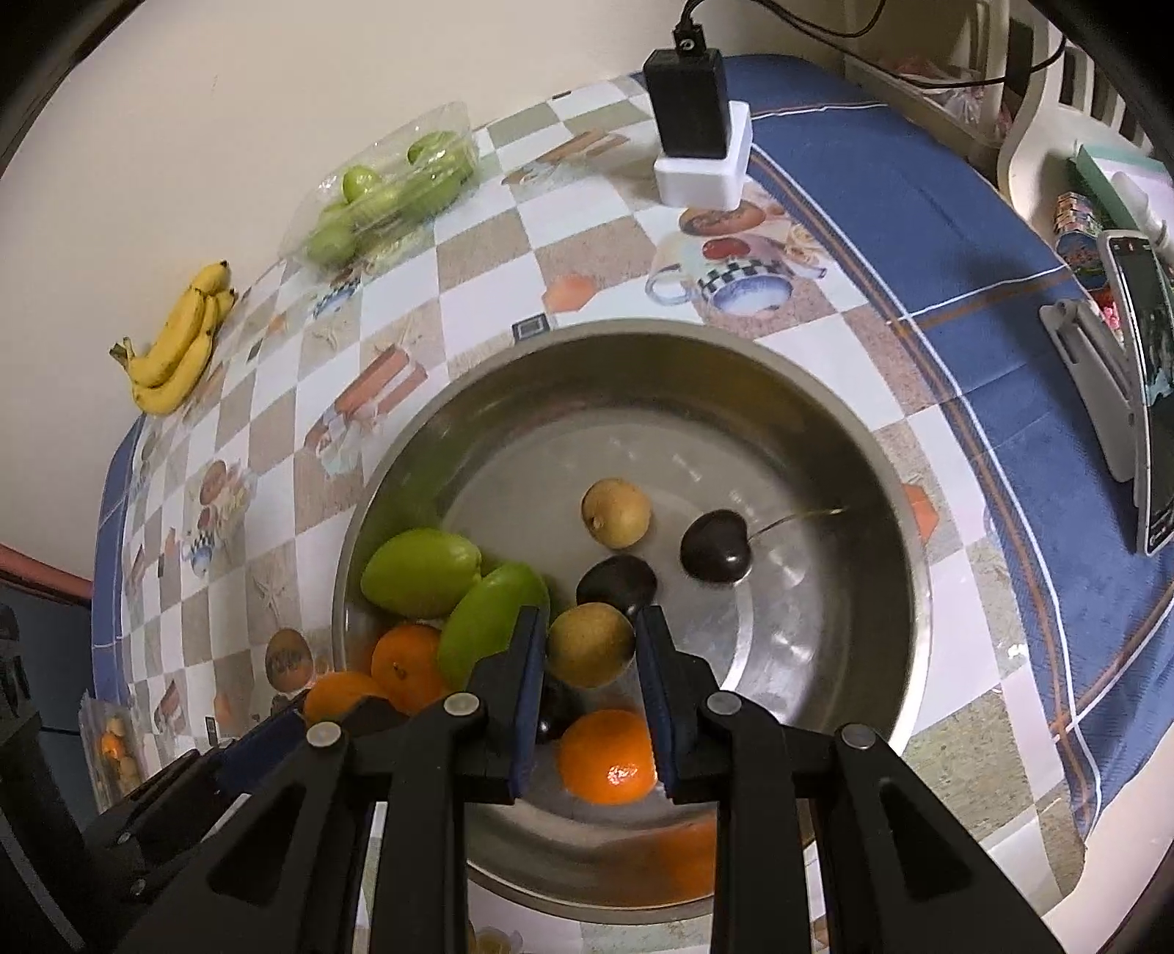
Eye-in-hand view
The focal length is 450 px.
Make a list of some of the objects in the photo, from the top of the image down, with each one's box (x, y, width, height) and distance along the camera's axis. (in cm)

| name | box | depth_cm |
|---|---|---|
| white plug adapter | [654, 101, 98, 110] | 20.2 |
| clear plastic fruit container | [280, 102, 198, 170] | 25.8 |
| green fruit | [406, 131, 53, 34] | 29.1 |
| green fruit | [342, 165, 40, 38] | 30.3 |
| green fruit | [402, 170, 69, 52] | 27.2 |
| green fruit | [347, 182, 57, 47] | 26.0 |
| green fruit | [305, 216, 52, 51] | 27.8 |
| metal bowl | [333, 321, 597, 602] | 14.6 |
| dark cherry | [680, 509, 71, 75] | 15.2 |
| green fruit | [360, 528, 121, 91] | 17.1 |
| dark cherry | [576, 554, 82, 68] | 15.5 |
| green fruit | [437, 562, 112, 126] | 15.4 |
| dark cherry | [536, 674, 47, 70] | 15.7 |

